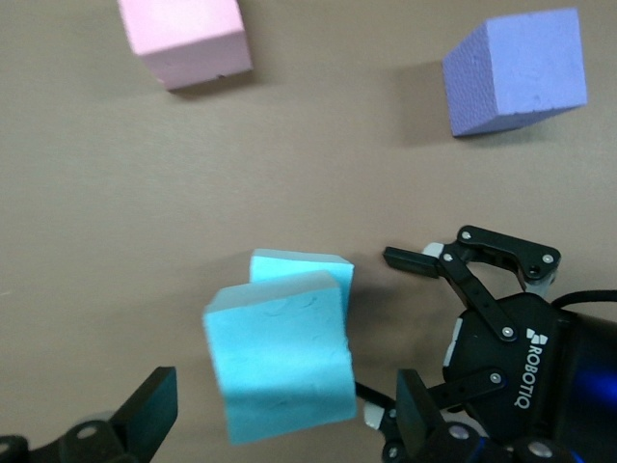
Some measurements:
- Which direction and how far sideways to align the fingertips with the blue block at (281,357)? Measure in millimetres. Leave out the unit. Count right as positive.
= -2
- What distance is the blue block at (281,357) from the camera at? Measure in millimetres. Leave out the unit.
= 160
